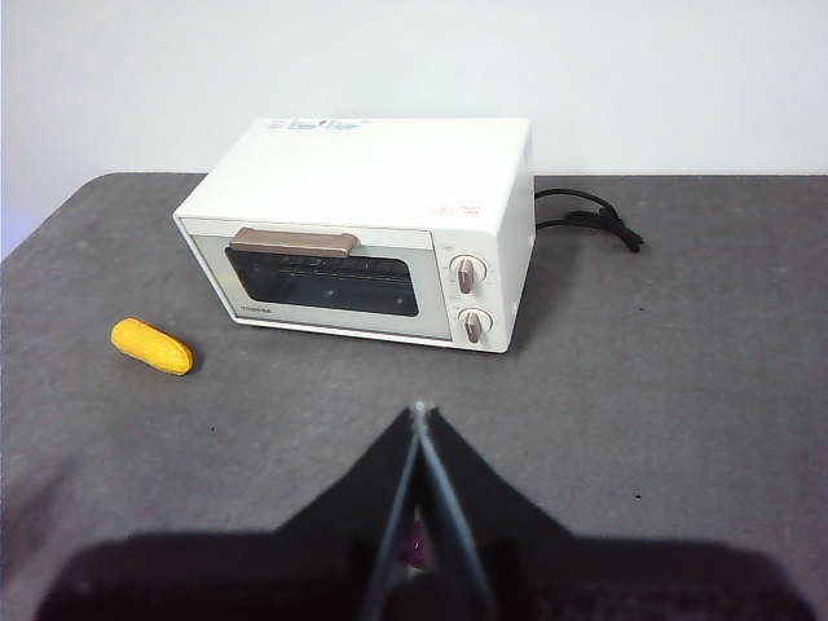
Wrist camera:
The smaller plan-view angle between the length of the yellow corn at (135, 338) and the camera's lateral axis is 27°.
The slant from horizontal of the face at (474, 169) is 1°.
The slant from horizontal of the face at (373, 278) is 88°.
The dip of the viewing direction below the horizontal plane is 45°.
